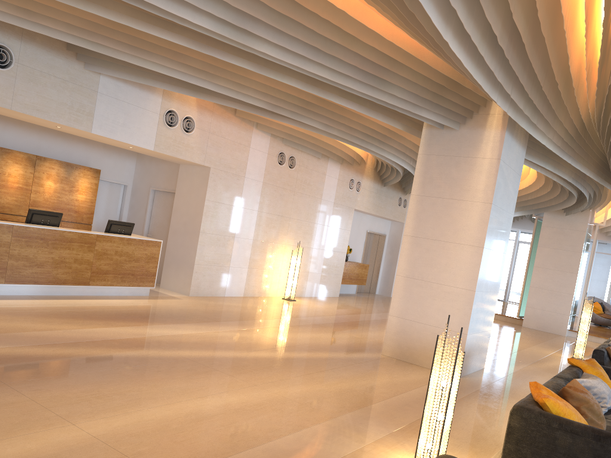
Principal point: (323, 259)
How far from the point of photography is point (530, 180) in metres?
13.8

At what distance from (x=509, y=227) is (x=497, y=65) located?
11.4 feet

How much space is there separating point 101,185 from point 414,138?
678cm

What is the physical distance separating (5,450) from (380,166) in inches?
495

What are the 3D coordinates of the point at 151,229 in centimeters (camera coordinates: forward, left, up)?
(1176, 383, 66)

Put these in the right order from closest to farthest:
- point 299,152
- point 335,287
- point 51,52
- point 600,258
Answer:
point 51,52, point 299,152, point 335,287, point 600,258

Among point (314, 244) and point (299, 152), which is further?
point (314, 244)

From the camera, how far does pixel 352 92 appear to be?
6.74m

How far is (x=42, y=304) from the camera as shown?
7.47 meters

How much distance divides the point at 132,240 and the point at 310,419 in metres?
5.81

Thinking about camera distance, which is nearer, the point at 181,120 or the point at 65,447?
the point at 65,447

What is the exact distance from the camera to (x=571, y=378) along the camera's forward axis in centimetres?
581

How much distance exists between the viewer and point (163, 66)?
24.4 feet

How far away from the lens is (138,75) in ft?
26.8

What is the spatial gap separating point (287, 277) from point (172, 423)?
8607 millimetres

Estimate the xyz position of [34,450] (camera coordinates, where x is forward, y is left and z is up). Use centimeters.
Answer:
(330, 180, -119)

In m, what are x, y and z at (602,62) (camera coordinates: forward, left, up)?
(6.41, -3.37, 2.39)

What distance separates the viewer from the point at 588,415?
471 cm

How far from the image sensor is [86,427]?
3754 mm

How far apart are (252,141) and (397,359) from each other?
5864 mm

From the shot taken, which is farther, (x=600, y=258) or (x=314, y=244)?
(x=600, y=258)

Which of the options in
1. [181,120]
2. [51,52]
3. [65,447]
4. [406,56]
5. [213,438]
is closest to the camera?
[65,447]

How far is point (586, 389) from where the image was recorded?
5.15 metres
